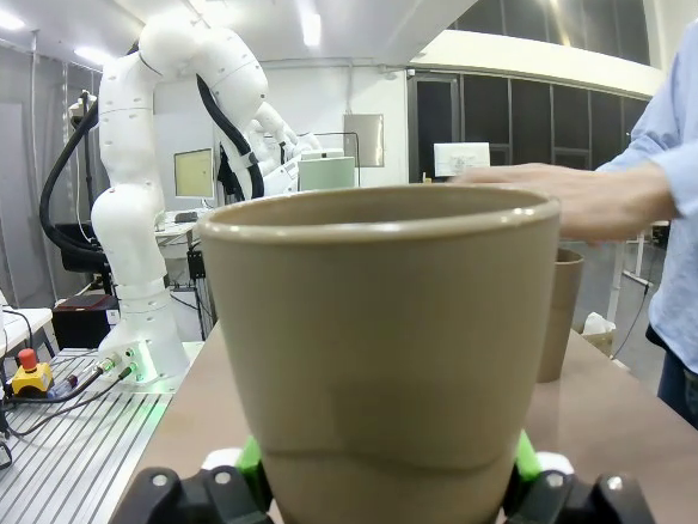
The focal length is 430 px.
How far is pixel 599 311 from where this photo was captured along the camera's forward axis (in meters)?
2.948

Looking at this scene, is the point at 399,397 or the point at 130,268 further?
the point at 130,268

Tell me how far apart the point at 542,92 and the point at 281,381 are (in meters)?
6.656

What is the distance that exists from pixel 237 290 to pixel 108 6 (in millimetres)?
4300

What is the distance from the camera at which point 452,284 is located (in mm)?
75

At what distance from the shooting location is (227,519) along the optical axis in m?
0.094

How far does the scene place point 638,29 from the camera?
4819mm

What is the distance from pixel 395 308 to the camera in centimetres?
7.5

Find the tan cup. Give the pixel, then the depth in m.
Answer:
[383,359], 0.079 m

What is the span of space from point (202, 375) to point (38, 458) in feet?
1.176

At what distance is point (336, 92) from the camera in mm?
5685

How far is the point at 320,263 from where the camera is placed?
0.074 meters

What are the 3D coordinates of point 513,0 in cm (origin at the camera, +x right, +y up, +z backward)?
(229.2, 372.4, -498.1)

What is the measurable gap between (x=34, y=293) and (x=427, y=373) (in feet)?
15.146

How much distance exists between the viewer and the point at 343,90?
5.680 m

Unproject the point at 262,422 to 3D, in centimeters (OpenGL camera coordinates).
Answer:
(-2.1, -3.9, -9.8)

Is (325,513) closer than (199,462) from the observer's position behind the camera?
Yes

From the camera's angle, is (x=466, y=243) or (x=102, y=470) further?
(x=102, y=470)
